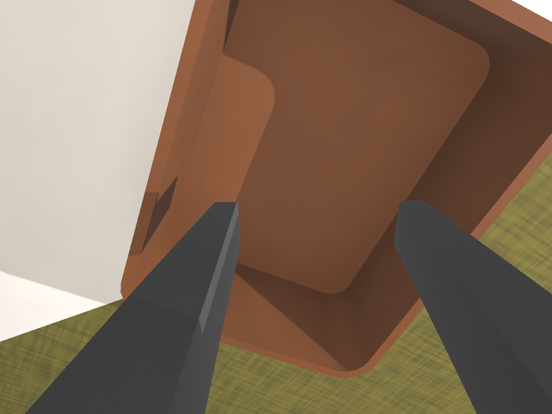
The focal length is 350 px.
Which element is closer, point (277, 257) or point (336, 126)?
point (336, 126)

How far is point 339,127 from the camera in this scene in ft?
0.58

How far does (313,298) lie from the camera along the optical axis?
21.8 cm

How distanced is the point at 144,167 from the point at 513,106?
176 millimetres

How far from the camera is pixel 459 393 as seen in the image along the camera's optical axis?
276 mm

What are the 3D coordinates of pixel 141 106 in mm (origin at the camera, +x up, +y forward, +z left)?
(51, 177, 68)

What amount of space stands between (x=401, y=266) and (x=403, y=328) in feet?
0.10

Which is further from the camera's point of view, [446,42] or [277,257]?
[277,257]

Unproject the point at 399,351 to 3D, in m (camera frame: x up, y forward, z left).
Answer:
(-0.105, 0.256, -0.090)

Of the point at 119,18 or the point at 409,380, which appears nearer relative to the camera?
the point at 119,18

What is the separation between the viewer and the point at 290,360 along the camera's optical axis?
173 millimetres

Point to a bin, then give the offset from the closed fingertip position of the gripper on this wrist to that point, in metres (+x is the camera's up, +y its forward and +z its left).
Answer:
(341, 156), offset (0.032, 0.064, -0.020)

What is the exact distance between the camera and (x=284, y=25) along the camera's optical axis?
0.16 metres

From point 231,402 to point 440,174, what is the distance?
242mm

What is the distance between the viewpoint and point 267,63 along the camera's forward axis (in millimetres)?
164

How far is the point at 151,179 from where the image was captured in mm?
130

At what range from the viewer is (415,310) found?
0.513ft

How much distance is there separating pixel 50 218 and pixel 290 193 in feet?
0.48
